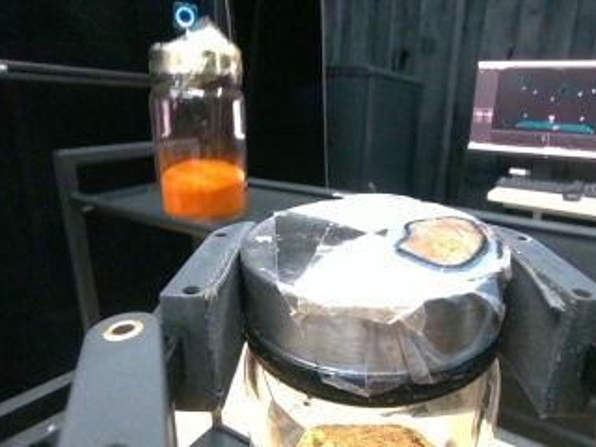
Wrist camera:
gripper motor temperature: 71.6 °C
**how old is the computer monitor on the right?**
Can't tell the monitor's age from a photo.

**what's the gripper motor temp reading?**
The gripper motor is reading 71.6 °C.

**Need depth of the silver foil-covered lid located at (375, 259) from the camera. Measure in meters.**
about 0.08 m

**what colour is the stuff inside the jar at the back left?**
bright orange

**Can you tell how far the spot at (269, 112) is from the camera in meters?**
about 1.40 m

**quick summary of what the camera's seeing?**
A dark gripper holds a clear jar with a tape-covered metal lid, with another jar on a dark cart behind it and a monitor and keyboard off to the right.

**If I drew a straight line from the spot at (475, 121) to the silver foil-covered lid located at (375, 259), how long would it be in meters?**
about 2.04 m

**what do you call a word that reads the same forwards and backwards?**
It's called a palindrome.

